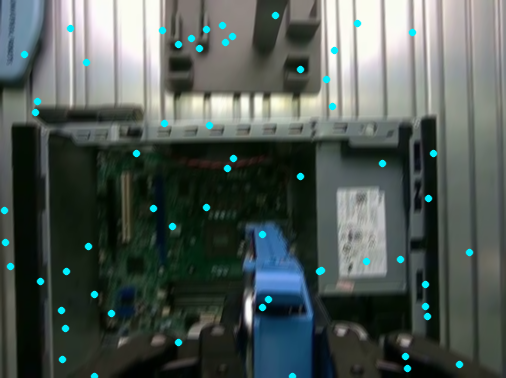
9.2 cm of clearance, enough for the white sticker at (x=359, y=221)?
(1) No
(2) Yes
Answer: (2)
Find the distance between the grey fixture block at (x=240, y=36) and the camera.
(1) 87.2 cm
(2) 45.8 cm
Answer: (2)
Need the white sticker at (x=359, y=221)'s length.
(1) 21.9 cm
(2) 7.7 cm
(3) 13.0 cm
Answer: (2)
